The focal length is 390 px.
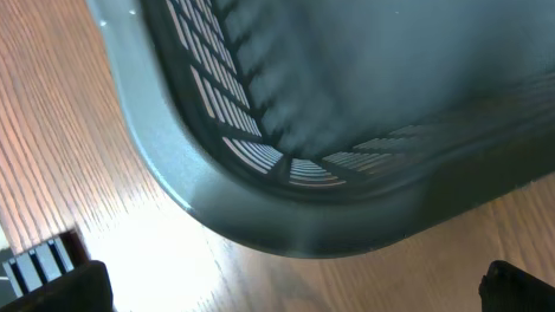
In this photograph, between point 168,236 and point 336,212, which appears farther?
point 168,236

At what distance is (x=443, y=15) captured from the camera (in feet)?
1.32

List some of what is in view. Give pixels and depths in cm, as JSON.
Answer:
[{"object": "grey basket", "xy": [268, 208], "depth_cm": 13.7}]

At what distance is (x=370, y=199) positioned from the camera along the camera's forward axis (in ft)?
0.45

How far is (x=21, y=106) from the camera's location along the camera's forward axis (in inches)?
16.49

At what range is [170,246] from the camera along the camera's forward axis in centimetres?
40.7

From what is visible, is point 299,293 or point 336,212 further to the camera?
point 299,293

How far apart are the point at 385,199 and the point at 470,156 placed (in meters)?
0.04

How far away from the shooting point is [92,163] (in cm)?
41.4

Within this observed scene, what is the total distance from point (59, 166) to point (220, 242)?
18.9 cm

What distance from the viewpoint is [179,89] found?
147mm

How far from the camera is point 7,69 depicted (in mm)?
422

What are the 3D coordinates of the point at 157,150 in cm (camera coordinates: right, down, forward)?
(-4.3, -0.2, 14.2)

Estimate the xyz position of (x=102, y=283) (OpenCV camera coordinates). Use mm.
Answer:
(-43, 31, 96)

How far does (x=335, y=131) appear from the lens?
0.39 metres

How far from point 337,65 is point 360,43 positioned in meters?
0.04

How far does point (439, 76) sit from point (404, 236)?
309mm
